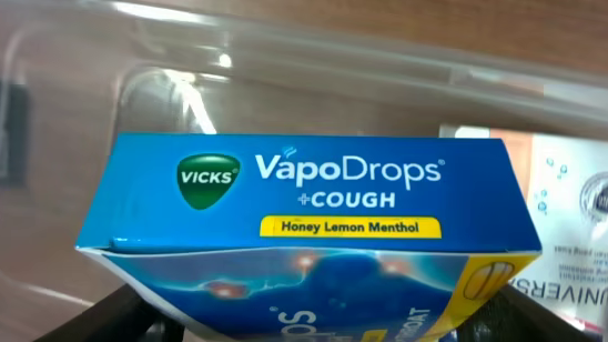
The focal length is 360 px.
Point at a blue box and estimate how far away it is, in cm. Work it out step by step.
Position in the image: (284, 237)
Edge pixels: (80, 235), (538, 242)
Apparent size = sqrt((538 - 80)**2 + (242 - 235)**2) = 458 px
Real size ~ 6.9 cm
Depth = focal length * real size / apparent size = 360 * 6.9 / 458 = 5.4 cm
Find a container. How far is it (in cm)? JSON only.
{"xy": [100, 68], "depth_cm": 22.8}
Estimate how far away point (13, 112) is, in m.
0.234
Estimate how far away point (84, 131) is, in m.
0.230
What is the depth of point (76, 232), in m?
0.232
